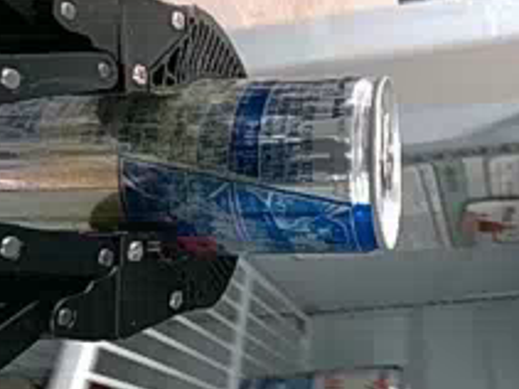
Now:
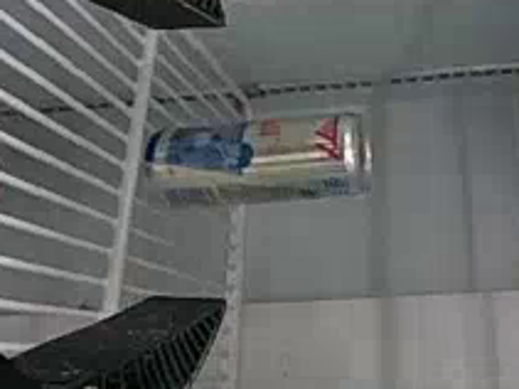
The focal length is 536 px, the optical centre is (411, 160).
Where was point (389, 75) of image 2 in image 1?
[426, 299]
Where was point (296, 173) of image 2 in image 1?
out of view
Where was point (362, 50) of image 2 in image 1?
[403, 286]
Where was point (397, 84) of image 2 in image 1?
[432, 306]
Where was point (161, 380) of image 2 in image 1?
out of view
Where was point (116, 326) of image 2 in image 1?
out of view
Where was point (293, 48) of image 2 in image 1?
[347, 286]
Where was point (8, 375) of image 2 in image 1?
on the gripper
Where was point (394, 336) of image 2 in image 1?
out of view
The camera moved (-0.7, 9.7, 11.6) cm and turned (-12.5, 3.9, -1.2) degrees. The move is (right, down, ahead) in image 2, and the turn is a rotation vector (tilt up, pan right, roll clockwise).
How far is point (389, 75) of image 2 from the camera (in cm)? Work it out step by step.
Match in image 1: (426, 299)
Lens distortion: small
With the camera's turn undone = (426, 299) rotated by (12.5, -3.9, 1.2) degrees = (388, 179)
Parallax in y = 179 - 75 = 104 px
Pixels from centre = 179 - 160 = 19 px
Depth = (focal length * move down - pixels from centre * move ahead) / parallax = (536 * 9.7 - 19 * 11.6) / 104 = (5199.2 - 220.4) / 104 = 4978.8 / 104 = 47.9 cm
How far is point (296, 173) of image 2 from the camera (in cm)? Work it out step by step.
Match in image 1: out of view, so can't triangulate
Depth: about 31.7 cm
